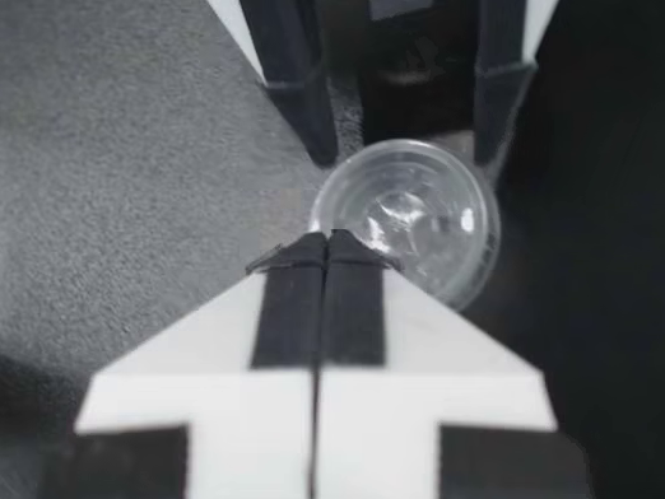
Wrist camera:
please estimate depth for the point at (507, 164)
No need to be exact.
22 cm
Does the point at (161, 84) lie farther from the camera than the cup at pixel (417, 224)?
yes
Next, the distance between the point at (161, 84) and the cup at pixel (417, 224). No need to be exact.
12 cm
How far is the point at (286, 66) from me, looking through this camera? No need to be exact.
16 cm
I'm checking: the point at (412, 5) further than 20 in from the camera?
no
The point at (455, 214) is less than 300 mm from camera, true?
yes
